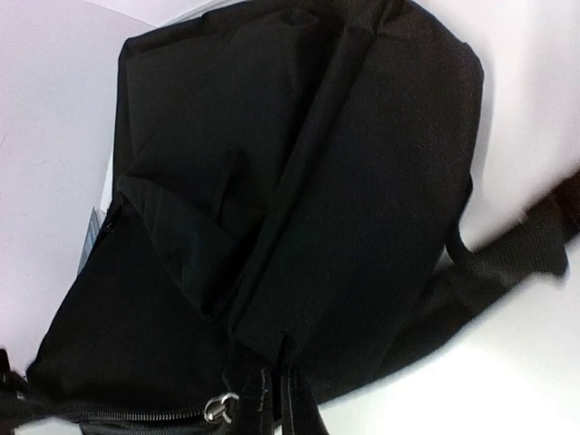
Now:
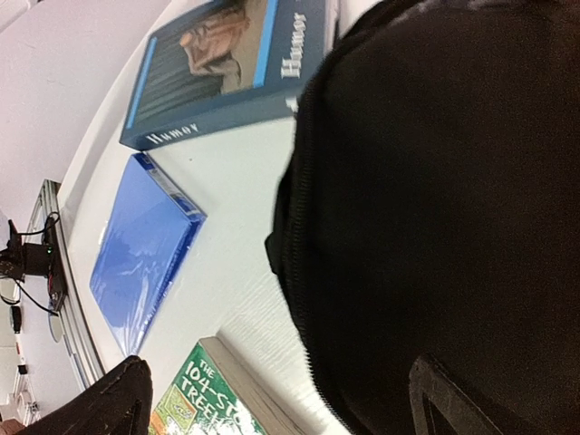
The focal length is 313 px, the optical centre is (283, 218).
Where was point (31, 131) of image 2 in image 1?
[48, 274]
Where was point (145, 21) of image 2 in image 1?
[102, 160]
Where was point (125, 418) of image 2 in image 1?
on the gripper
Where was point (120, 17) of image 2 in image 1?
[81, 164]
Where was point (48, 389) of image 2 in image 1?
out of view
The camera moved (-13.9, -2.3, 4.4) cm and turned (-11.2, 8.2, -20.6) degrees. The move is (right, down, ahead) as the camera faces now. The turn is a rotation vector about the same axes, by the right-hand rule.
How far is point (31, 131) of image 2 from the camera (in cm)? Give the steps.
Match in image 1: (48, 274)
Lens distortion: too large to triangulate
Depth by eye ≈ 46.5 cm
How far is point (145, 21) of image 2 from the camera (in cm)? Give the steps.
Match in image 1: (102, 160)
Lens distortion: too large to triangulate
Depth by eye ≈ 46.1 cm
